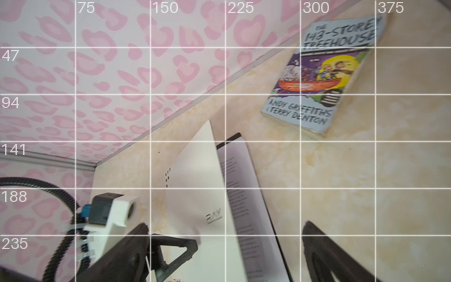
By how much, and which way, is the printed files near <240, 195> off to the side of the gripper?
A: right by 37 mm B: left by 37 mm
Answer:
A: right by 37 mm
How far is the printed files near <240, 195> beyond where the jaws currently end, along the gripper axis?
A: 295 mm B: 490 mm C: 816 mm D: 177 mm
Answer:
D: 177 mm
